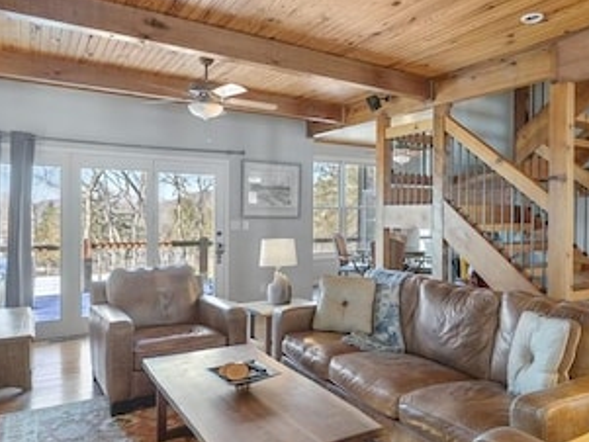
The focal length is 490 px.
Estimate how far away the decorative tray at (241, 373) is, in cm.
244.4
